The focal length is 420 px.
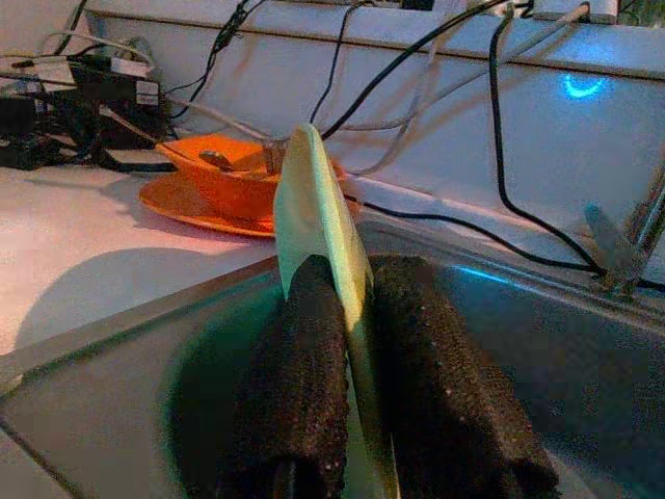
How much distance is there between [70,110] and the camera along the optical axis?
552 mm

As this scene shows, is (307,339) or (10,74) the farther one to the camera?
(10,74)

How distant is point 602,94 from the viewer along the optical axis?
1.309 feet

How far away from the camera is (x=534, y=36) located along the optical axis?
0.383 m

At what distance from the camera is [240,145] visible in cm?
50.9

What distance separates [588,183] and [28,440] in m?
0.484

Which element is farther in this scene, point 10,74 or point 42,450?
point 10,74

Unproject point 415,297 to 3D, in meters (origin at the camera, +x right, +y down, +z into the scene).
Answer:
(0.014, 0.010, 0.072)

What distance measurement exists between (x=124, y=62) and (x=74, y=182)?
0.854 ft

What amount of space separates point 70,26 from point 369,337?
33.95 inches

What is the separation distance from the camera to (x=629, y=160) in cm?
39.9

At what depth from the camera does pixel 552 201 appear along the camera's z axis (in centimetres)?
44.5

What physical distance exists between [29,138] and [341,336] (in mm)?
568

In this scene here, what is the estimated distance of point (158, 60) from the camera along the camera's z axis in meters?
0.695

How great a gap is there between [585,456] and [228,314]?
36.8 cm

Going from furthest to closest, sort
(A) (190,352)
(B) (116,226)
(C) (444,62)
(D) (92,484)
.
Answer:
1. (C) (444,62)
2. (B) (116,226)
3. (A) (190,352)
4. (D) (92,484)

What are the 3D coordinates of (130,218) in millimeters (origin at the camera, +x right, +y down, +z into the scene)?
(-193, -23, 391)

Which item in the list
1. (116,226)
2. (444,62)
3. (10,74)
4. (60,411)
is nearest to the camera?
(60,411)

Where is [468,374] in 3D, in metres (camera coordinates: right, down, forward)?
(0.020, 0.019, 0.060)

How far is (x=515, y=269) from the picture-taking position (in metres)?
0.420

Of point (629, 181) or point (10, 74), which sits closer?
point (629, 181)

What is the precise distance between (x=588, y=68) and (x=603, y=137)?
2.70 inches

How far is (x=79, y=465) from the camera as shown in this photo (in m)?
0.149
